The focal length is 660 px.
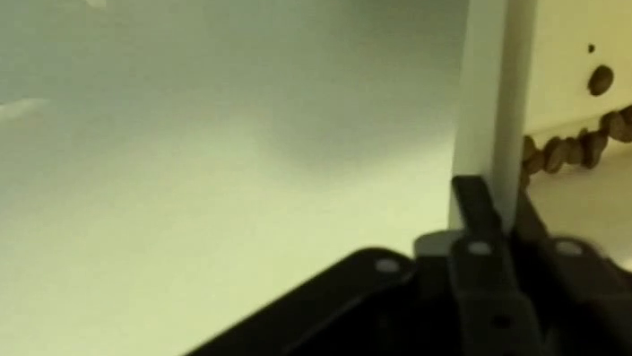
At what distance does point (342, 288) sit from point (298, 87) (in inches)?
5.31

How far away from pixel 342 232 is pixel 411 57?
7.6 cm

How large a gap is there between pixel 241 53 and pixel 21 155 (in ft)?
0.24

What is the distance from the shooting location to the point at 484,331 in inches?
3.70

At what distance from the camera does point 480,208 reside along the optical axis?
0.477 feet

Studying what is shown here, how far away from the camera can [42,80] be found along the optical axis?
0.19m

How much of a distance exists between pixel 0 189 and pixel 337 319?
5.28 inches

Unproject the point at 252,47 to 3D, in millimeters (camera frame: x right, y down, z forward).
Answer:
(-21, -44, 223)

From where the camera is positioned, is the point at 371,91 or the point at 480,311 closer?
the point at 480,311

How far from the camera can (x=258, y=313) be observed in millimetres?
108

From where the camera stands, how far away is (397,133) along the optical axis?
0.27 meters

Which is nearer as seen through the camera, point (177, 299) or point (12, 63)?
point (12, 63)

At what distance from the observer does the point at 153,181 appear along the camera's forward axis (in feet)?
0.73

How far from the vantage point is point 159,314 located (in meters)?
0.24

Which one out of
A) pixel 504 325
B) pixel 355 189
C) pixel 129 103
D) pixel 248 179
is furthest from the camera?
pixel 355 189

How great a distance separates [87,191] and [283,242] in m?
0.08

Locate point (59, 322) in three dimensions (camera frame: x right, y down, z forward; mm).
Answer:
(-83, 47, 222)

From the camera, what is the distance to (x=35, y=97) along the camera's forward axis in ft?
0.64

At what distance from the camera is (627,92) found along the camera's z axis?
219 mm

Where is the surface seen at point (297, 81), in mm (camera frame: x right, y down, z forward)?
(-7, -35, 236)

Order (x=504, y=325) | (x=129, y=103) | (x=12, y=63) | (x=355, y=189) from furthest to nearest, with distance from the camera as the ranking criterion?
(x=355, y=189) → (x=129, y=103) → (x=12, y=63) → (x=504, y=325)

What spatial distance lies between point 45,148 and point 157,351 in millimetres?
87

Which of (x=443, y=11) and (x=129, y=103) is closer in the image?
(x=129, y=103)
